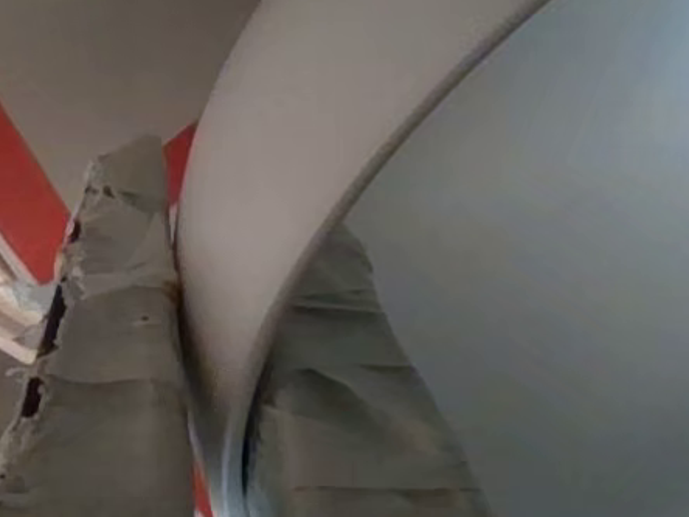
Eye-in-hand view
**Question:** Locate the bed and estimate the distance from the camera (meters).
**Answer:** I don't see a bed.

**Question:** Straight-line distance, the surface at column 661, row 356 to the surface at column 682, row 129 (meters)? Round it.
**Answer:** Looks like 0.04 metres.

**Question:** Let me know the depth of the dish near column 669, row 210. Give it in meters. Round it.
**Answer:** The camera is 0.18 metres from the dish near column 669, row 210.

